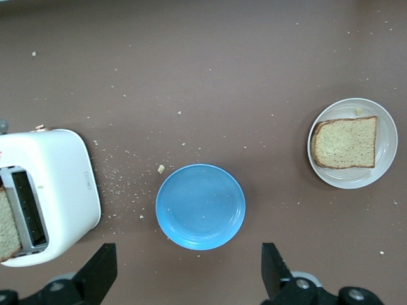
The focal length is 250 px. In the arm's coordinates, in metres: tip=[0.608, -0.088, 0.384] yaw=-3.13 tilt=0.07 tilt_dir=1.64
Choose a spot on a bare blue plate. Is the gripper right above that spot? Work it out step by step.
Bare blue plate: at (200, 207)
Where the gripper would land: (200, 155)
Offset right in the image ≈ -0.001 m
Offset up in the image ≈ -0.117 m
Image right, in the arm's axes = (cos(yaw), sin(yaw)) = (cos(-3.13), sin(-3.13)) = (-1.000, -0.012)
Image up, in the arm's axes = (-sin(yaw), cos(yaw)) = (0.012, -1.000)
Move = offset right × image right + offset up × image up = -0.001 × (-1.000, -0.012) + (-0.117) × (0.012, -1.000) = (0.000, 0.117) m
Goal = tip + move = (0.608, -0.088) + (0.000, 0.117) = (0.608, 0.029) m
Length of the move = √(0.000² + 0.117²) = 0.117 m
Lined up (within 0.02 m)? 0.117 ≥ 0.02, so no
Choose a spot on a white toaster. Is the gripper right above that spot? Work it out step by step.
White toaster: at (50, 184)
Where the gripper would land: (200, 155)
Offset right in the image ≈ -0.240 m
Offset up in the image ≈ -0.018 m
Image right, in the arm's axes = (cos(yaw), sin(yaw)) = (cos(-3.13), sin(-3.13)) = (-1.000, -0.012)
Image up, in the arm's axes = (-sin(yaw), cos(yaw)) = (0.012, -1.000)
Move = offset right × image right + offset up × image up = -0.240 × (-1.000, -0.012) + (-0.018) × (0.012, -1.000) = (0.240, 0.021) m
Goal = tip + move = (0.608, -0.088) + (0.240, 0.021) = (0.848, -0.067) m
Length of the move = √(0.240² + 0.021²) = 0.241 m
Lined up (within 0.02 m)? 0.241 ≥ 0.02, so no
